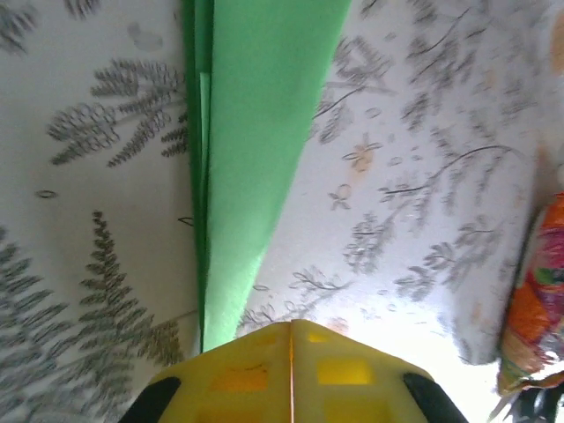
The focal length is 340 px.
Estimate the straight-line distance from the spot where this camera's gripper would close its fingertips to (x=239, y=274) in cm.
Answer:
2.3

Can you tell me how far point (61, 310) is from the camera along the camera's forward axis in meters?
0.075

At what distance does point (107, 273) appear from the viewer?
3.14 inches

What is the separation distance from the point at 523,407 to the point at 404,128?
30.8cm

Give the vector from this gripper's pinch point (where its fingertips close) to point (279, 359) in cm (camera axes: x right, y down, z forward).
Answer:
(-0.3, -0.4, -2.4)

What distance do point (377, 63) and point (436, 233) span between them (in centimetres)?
8.7

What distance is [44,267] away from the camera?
72mm

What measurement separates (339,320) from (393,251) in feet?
0.124

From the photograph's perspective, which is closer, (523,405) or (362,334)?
(362,334)

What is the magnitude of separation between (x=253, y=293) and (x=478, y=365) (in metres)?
0.200

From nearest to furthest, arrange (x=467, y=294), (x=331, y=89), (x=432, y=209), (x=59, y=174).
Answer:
(x=59, y=174)
(x=331, y=89)
(x=432, y=209)
(x=467, y=294)

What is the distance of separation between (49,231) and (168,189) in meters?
0.026

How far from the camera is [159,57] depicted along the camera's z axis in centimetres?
7.8

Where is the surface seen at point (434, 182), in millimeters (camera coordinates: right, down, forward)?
(68, -13, 156)

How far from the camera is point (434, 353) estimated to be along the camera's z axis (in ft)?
0.610

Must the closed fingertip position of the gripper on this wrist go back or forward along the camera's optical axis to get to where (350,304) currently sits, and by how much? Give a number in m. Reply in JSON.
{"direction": "forward", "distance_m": 0.041}

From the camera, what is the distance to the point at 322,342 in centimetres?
7.7

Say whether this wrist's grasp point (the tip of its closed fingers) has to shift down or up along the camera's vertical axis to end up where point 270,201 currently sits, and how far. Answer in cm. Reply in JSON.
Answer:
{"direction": "up", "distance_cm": 3.7}

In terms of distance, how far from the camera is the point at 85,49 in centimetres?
7.0

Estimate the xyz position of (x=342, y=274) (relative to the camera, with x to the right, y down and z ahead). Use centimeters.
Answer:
(2.2, 2.3, 12.9)

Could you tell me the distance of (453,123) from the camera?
0.157 m

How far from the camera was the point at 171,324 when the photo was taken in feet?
0.300

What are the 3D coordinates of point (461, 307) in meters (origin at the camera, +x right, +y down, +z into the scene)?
(0.101, 0.055, 0.196)

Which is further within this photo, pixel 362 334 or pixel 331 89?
pixel 362 334

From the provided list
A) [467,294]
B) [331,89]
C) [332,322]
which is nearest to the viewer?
[331,89]

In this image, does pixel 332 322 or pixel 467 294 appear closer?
pixel 332 322

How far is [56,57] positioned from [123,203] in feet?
0.104
